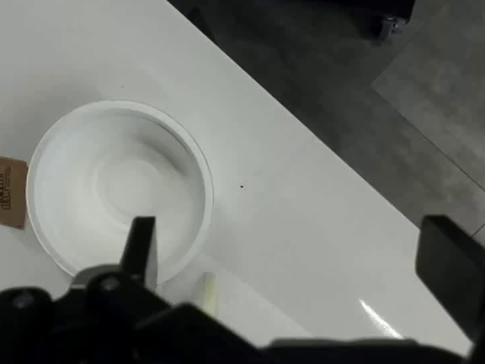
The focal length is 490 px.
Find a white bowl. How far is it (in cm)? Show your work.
Location: (118, 168)
Edge pixels: (28, 181), (212, 197)
Span in the image = √((212 − 28)² + (197 − 181)²) = 185 px
True span ≈ 15.3 cm
Depth = focal length × true span ÷ span in the image = 490 × 15.3 ÷ 185 = 40.5 cm
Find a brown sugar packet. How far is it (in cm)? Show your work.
Location: (3, 171)
Edge pixels: (1, 223), (3, 157)
Span in the image = √((3 − 1)² + (223 − 157)²) = 66 px
True span ≈ 6.3 cm
Depth = focal length × true span ÷ span in the image = 490 × 6.3 ÷ 66 = 46.8 cm
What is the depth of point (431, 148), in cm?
123.8
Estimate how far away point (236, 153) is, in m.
0.435
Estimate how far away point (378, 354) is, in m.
0.094
